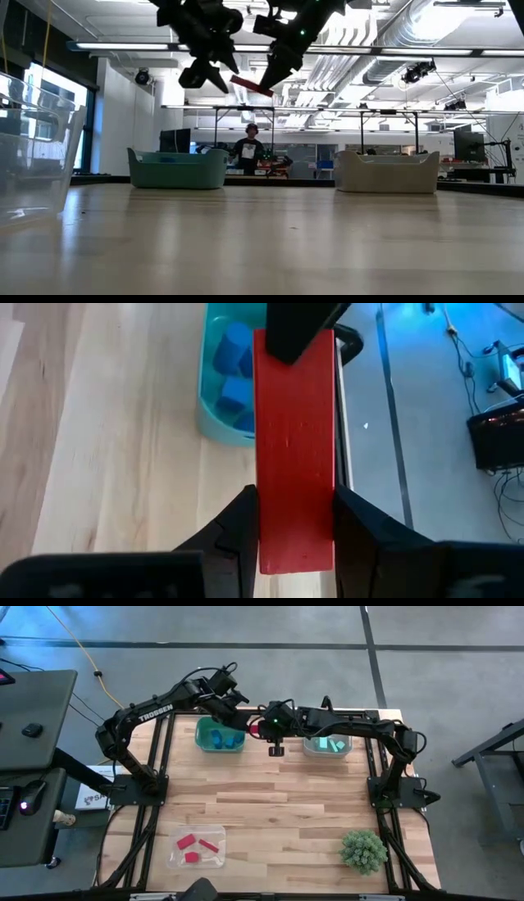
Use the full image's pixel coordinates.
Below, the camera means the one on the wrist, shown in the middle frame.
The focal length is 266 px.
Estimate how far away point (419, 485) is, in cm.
184.9
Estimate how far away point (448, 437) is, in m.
2.172
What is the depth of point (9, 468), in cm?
22.6
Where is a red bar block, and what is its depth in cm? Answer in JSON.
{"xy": [295, 443], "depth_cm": 9.3}
